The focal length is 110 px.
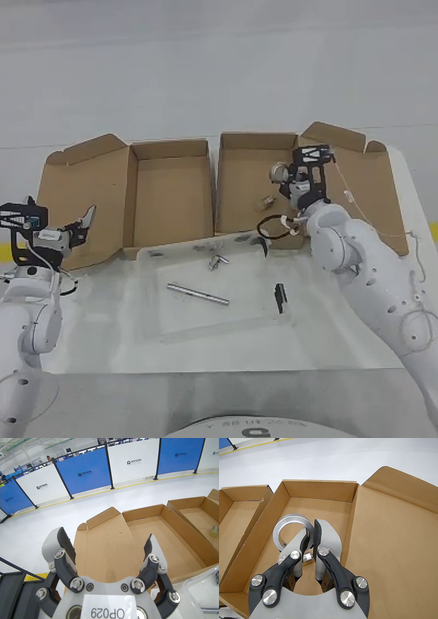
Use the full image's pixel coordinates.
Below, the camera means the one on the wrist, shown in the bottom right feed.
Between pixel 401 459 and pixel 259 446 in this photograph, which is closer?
pixel 401 459

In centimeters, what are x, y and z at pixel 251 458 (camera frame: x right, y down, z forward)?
(-155.5, -141.2, 187.1)

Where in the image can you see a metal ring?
(292,518)

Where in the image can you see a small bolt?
(308, 557)

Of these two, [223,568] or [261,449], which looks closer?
[223,568]

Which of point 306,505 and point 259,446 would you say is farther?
point 259,446

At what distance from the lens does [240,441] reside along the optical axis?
2.19 m

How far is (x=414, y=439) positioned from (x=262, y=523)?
247.8cm

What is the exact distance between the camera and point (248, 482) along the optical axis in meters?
1.53

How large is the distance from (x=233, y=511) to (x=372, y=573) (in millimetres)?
464

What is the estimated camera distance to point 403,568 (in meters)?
0.21

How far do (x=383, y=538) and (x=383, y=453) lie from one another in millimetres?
1817

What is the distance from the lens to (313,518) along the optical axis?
29.7 cm

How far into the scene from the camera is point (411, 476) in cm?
23.1

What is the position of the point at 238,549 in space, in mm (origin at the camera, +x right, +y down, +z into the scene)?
(-206, 48, 212)

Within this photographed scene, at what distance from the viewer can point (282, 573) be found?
7.1 centimetres

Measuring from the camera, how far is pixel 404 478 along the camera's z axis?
0.780ft

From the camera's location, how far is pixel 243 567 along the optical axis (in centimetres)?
21.8

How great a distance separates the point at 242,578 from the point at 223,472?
279.1 cm
